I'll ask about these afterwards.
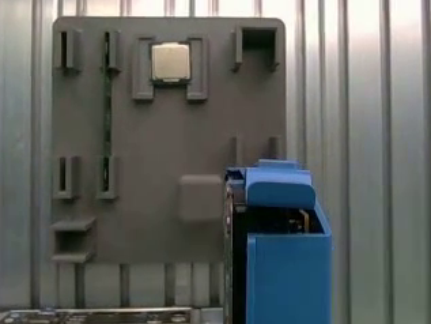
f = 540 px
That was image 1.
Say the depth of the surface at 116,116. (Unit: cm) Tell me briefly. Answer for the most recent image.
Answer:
Maybe 47 centimetres.
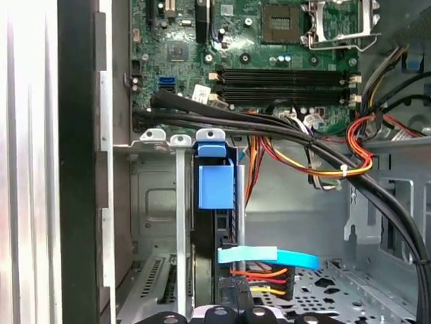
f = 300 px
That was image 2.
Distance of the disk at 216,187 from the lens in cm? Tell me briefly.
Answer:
Depth: 18 centimetres.
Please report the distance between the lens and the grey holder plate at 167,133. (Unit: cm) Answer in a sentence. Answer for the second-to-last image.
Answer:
It's roughly 47 centimetres from the lens.
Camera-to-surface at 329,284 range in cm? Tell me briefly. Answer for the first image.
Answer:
Depth: 13 centimetres.
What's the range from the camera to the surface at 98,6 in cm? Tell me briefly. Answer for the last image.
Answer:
Roughly 17 centimetres from the viewpoint.
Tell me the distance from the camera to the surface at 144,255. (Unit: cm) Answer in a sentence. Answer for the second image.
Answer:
The depth is 33 centimetres.
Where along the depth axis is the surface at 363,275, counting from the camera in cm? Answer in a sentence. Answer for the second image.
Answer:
It's 31 centimetres away.
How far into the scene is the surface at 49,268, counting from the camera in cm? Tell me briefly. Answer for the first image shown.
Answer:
Around 49 centimetres.
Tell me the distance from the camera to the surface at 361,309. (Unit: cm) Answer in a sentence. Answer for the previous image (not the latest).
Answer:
It's about 49 centimetres away.
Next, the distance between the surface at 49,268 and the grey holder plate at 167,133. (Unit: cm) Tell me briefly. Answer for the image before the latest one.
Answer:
About 16 centimetres.
